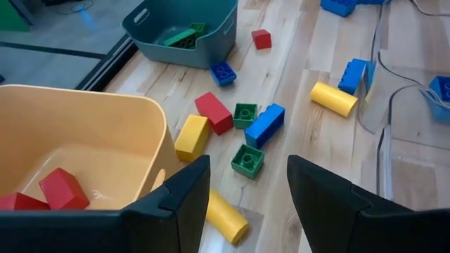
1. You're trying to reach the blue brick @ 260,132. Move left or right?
right
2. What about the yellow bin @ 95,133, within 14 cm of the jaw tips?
no
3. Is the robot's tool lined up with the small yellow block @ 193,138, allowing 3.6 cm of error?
no
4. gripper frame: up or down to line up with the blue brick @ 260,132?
down
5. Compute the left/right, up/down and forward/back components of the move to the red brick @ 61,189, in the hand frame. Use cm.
left by 22.3 cm / down by 11.7 cm / forward by 14.8 cm
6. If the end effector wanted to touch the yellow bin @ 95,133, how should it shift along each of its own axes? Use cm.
left by 19.5 cm / down by 6.0 cm / forward by 19.9 cm
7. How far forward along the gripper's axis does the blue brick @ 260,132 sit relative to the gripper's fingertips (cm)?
approximately 18.3 cm
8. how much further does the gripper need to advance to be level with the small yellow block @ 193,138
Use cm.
approximately 19.3 cm
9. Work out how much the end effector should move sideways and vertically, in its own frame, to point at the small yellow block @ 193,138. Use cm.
left by 5.8 cm / down by 6.4 cm
